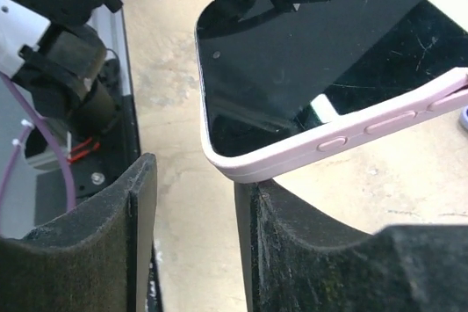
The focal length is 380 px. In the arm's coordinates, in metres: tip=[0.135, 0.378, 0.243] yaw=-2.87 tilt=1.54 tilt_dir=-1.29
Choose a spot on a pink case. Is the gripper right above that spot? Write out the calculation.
Pink case: pixel (464, 85)
Going straight down, the gripper lands at: (266, 296)
Gap right in the image ≈ 0.074 m
Gap up in the image ≈ -0.023 m, ignoring height (the point only appears above the landing spot because of the viewpoint)
Image right, in the arm's axes = (cos(yaw), sin(yaw)) = (cos(-2.87), sin(-2.87)) = (-0.963, -0.268)
Image up, in the arm's axes = (-sin(yaw), cos(yaw)) = (0.268, -0.963)
Move = gap right × image right + gap up × image up = 0.074 × (-0.963, -0.268) + (-0.023) × (0.268, -0.963) = (-0.077, 0.002) m
New position = tip + move = (0.135, 0.378) + (-0.077, 0.002) = (0.058, 0.380) m
Length of the move = √((-0.077)² + 0.002²) = 0.077 m
Lined up (within 0.02 m)? 0.077 ≥ 0.02, so no
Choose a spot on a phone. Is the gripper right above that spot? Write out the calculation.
Phone: pixel (358, 40)
Going straight down, the gripper lands at: (266, 296)
Gap right in the image ≈ 0.057 m
Gap up in the image ≈ 0.000 m
Image right, in the arm's axes = (cos(yaw), sin(yaw)) = (cos(-2.87), sin(-2.87)) = (-0.963, -0.268)
Image up, in the arm's axes = (-sin(yaw), cos(yaw)) = (0.268, -0.963)
Move = gap right × image right + gap up × image up = 0.057 × (-0.963, -0.268) + 0.000 × (0.268, -0.963) = (-0.055, -0.015) m
New position = tip + move = (0.135, 0.378) + (-0.055, -0.015) = (0.080, 0.363) m
Length of the move = √((-0.055)² + (-0.015)²) = 0.057 m
Lined up (within 0.02 m)? 0.057 ≥ 0.02, so no
